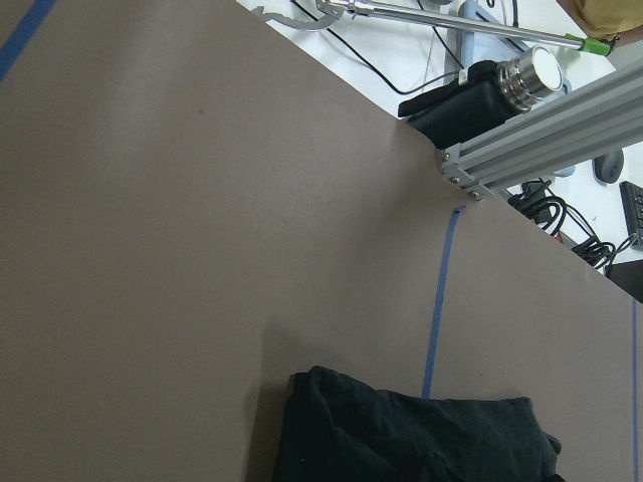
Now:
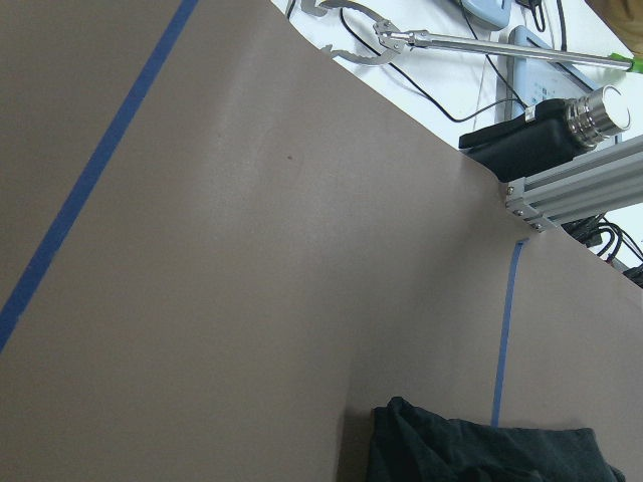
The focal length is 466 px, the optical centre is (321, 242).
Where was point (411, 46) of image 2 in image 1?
[352, 14]
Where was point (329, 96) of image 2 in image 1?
[248, 51]
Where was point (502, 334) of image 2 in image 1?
[436, 303]
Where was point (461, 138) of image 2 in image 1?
[400, 106]
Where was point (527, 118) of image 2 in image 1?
[461, 82]
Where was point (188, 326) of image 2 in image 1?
[76, 286]
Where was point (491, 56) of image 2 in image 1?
[439, 29]
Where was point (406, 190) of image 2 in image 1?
[334, 152]
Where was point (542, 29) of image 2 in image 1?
[492, 4]
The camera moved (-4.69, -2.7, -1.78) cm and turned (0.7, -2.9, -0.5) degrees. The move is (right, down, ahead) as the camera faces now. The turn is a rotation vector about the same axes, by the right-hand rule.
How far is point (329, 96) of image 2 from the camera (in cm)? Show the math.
Same point in image 1: (248, 51)
Lens distortion: small
Without the rotation = (248, 51) rotated by (-0.7, 2.9, 0.5) degrees = (274, 58)
Disparity in x = 274 - 329 = -55 px
Pixels from centre = 274 - 321 = -47 px
Depth = (focal length × move right - pixels from centre × move ahead) / disparity = (466 × (-4.69) - (-47) × (-1.78)) / (-55) = (-2185.54 - 83.66) / (-55) = -2269.2 / (-55) = 41.3 cm
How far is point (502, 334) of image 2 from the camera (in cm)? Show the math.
Same point in image 1: (436, 303)
Lens distortion: small
Without the rotation = (436, 303) rotated by (-0.7, 2.9, 0.5) degrees = (461, 311)
Disparity in x = 461 - 502 = -41 px
Pixels from centre = 461 - 321 = 140 px
Depth = (focal length × move right - pixels from centre × move ahead) / disparity = (466 × (-4.69) - 140 × (-1.78)) / (-41) = (-2185.54 - (-249.2)) / (-41) = -1936.34 / (-41) = 47.2 cm
